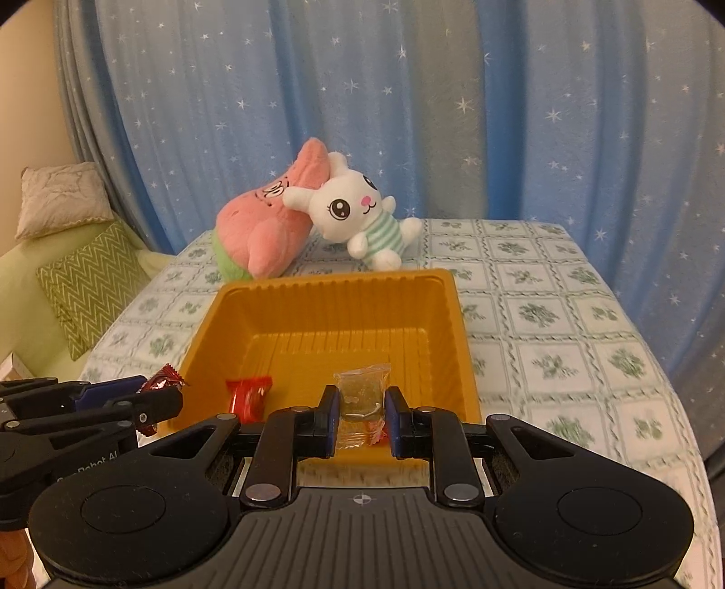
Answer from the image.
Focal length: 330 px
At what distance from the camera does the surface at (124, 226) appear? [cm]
~108.6 centimeters.

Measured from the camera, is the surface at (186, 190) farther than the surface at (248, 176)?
Yes.

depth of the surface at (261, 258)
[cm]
~40.5 centimeters.

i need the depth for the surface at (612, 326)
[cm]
~34.9 centimeters.

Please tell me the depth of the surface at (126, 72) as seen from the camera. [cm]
~73.6 centimeters.

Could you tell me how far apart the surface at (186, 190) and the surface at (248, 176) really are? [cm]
~33.1 centimeters.

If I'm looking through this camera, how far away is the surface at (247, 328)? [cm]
~40.0 centimeters.

